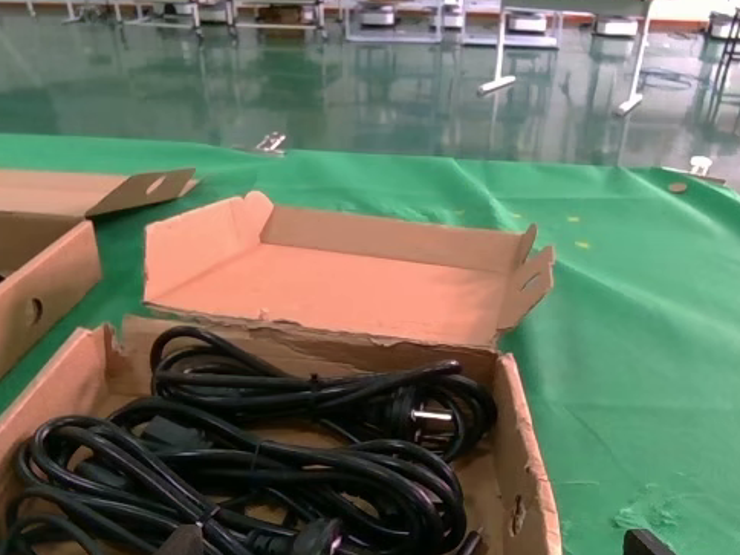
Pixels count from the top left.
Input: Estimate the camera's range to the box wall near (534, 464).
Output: 10.0 in.
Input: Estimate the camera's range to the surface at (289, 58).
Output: 158.5 in.
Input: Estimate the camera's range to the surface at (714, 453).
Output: 12.4 in.
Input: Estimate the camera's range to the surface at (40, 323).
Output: 16.5 in.
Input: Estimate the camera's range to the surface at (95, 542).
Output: 10.4 in.
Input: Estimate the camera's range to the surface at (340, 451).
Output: 11.2 in.
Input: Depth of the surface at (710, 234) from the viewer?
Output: 21.3 in.
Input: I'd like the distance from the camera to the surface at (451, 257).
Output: 19.6 in.
